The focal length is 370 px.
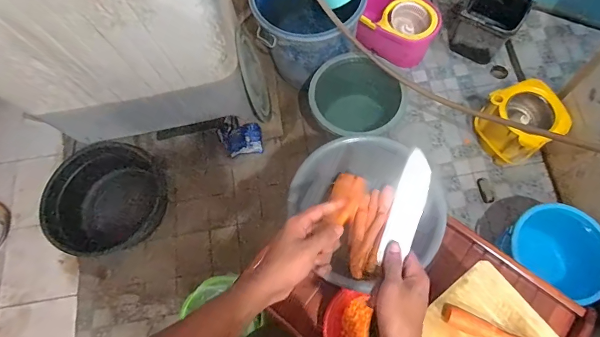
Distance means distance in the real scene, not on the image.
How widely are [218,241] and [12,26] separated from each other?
905 mm

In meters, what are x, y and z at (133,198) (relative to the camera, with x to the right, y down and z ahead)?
(-0.662, 0.120, 1.551)

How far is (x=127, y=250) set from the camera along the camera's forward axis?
1489mm

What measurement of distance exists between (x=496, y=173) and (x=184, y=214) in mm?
1276

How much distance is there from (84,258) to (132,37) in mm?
911

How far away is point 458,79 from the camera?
1.600m

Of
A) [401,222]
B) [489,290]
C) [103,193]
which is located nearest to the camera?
[401,222]

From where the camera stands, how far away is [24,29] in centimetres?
95.6

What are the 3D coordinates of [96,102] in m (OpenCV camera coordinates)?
(-0.644, -0.211, 1.245)

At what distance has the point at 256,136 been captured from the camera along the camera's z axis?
1547mm

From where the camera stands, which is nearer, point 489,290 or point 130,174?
point 489,290

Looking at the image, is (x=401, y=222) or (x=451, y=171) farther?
(x=451, y=171)

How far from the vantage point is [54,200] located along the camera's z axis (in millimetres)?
1513

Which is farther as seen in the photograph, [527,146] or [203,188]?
[203,188]

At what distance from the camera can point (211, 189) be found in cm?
155.9

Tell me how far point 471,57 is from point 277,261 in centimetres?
152.2

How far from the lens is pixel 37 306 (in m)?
1.439

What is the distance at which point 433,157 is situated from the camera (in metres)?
1.492

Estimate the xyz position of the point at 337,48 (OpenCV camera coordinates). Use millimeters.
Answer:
(145, -449, 1367)

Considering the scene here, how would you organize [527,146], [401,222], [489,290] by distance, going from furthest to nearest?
1. [527,146]
2. [489,290]
3. [401,222]

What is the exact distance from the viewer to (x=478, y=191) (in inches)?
55.92

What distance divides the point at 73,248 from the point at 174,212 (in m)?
0.384

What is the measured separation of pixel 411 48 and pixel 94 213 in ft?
4.854
